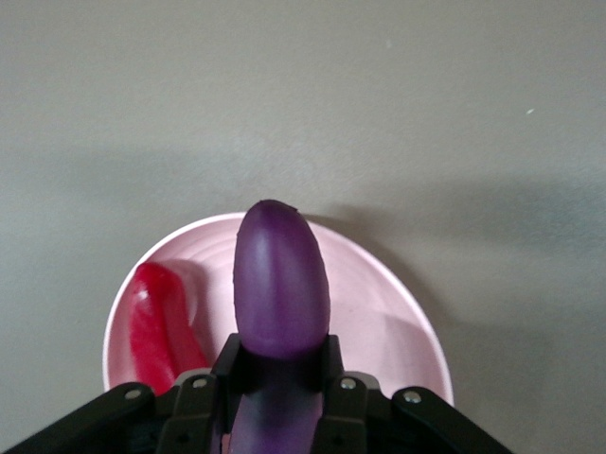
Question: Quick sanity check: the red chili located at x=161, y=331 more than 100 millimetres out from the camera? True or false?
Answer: true

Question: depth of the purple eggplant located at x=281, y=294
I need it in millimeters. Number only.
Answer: 126

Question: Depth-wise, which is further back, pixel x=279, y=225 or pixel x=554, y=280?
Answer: pixel x=554, y=280

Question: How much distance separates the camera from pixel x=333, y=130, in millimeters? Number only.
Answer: 198

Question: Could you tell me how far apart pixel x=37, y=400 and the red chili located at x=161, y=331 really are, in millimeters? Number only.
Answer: 169

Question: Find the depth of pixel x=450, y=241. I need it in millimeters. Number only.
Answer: 189

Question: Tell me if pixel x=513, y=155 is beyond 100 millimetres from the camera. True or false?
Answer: true

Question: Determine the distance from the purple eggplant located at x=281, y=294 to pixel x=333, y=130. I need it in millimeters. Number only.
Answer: 108

